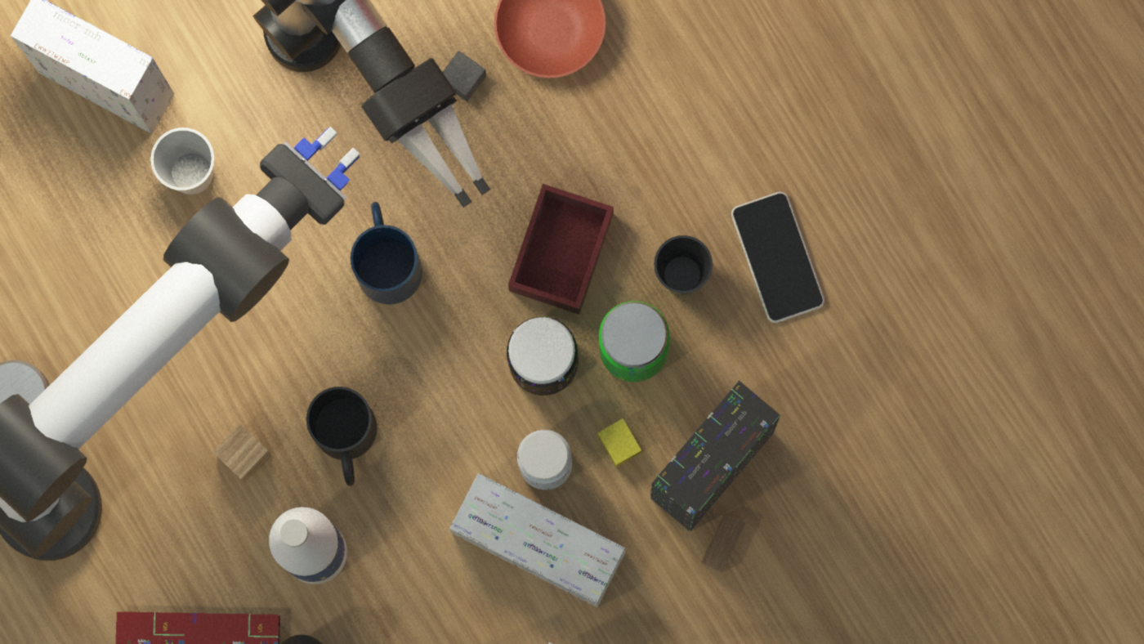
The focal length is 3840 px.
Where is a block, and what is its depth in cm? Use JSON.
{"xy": [619, 442], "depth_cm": 455.2}
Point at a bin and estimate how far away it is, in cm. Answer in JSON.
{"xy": [560, 248], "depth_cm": 461.1}
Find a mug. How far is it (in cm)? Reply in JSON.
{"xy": [341, 426], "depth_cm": 458.5}
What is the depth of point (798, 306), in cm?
459.3
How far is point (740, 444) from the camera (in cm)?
437.9
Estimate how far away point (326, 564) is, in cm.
439.3
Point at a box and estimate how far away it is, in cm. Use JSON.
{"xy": [714, 456], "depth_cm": 437.7}
